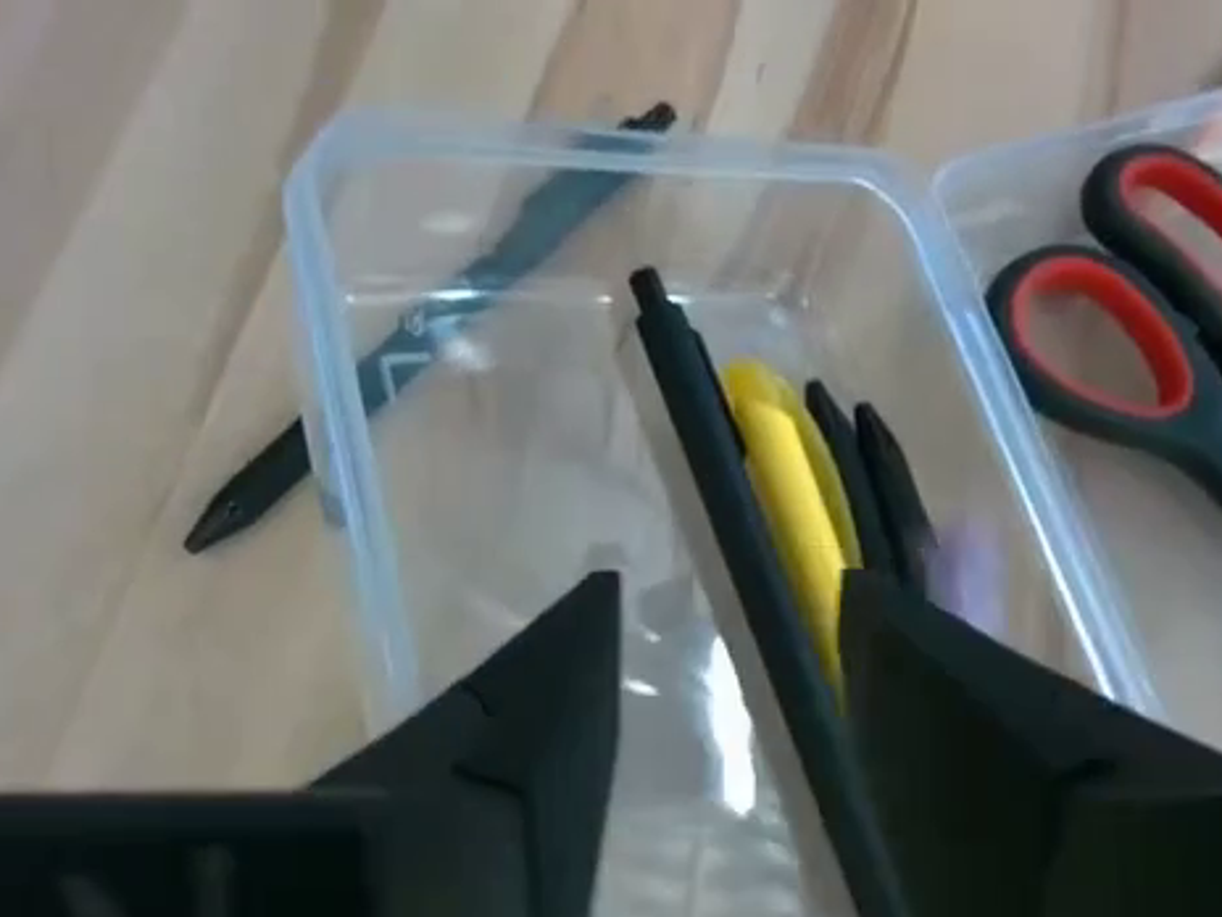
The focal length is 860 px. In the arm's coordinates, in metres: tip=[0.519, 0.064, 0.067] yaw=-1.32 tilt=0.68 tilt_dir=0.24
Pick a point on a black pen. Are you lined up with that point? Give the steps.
Black pen: at (709, 433)
Where the gripper would land if it went straight down: (719, 676)
Offset right in the image ≈ -0.002 m
Offset up in the image ≈ 0.043 m
Image right, in the arm's axes = (cos(yaw), sin(yaw)) = (cos(-1.32), sin(-1.32)) = (0.248, -0.969)
Image up, in the arm's axes = (-sin(yaw), cos(yaw)) = (0.969, 0.248)
Move = offset right × image right + offset up × image up = -0.002 × (0.248, -0.969) + 0.043 × (0.969, 0.248) = (0.041, 0.013) m
Target = tip + move = (0.519, 0.064) + (0.041, 0.013) = (0.560, 0.077) m
Length of the move = √(0.041² + 0.013²) = 0.043 m
Lined up (within 0.02 m)? 0.043 ≥ 0.02, so no
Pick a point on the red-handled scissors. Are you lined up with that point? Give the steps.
Red-handled scissors: at (1210, 343)
Where the gripper would land if it went straight down: (719, 676)
Offset right in the image ≈ 0.111 m
Offset up in the image ≈ 0.072 m
Image right, in the arm's axes = (cos(yaw), sin(yaw)) = (cos(-1.32), sin(-1.32)) = (0.248, -0.969)
Image up, in the arm's axes = (-sin(yaw), cos(yaw)) = (0.969, 0.248)
Move = offset right × image right + offset up × image up = 0.111 × (0.248, -0.969) + 0.072 × (0.969, 0.248) = (0.097, -0.090) m
Target = tip + move = (0.519, 0.064) + (0.097, -0.090) = (0.616, -0.026) m
Length of the move = √(0.097² + (-0.090)²) = 0.132 m
Lined up (within 0.02 m)? 0.132 ≥ 0.02, so no
